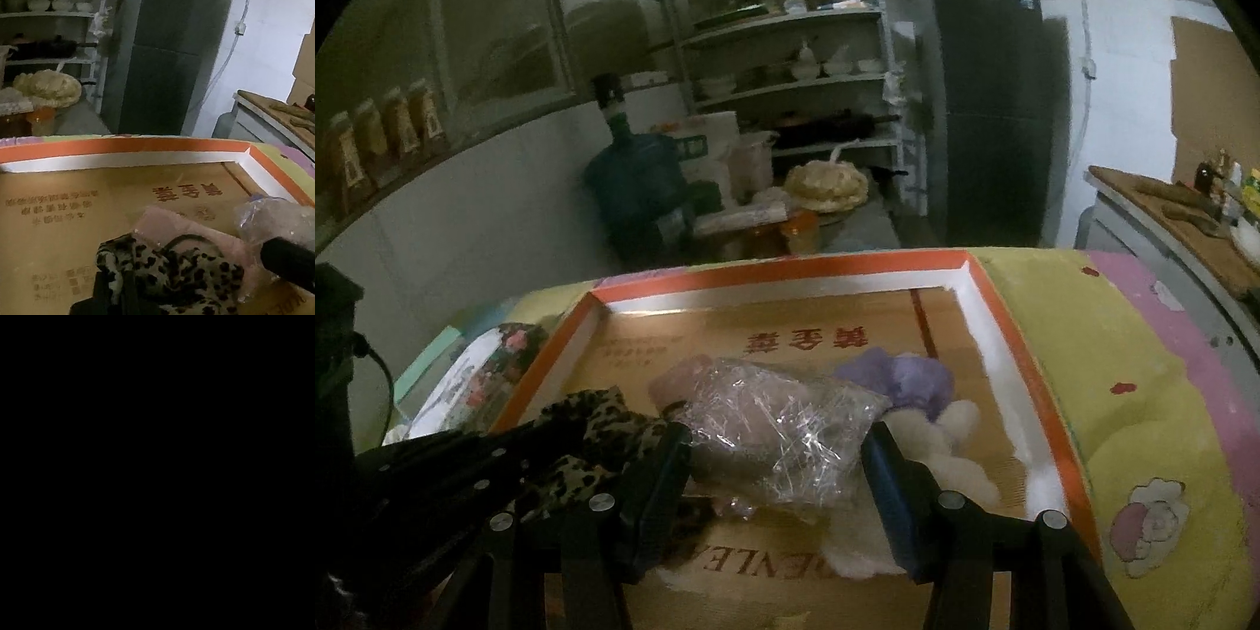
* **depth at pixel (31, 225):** 16.8 centimetres
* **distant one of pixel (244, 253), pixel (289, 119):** pixel (289, 119)
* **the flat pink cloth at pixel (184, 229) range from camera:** 17.2 centimetres
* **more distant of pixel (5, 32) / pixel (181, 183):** pixel (5, 32)
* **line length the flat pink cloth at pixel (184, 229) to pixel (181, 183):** 9.0 centimetres
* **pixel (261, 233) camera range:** 14.0 centimetres
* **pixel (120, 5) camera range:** 178.9 centimetres
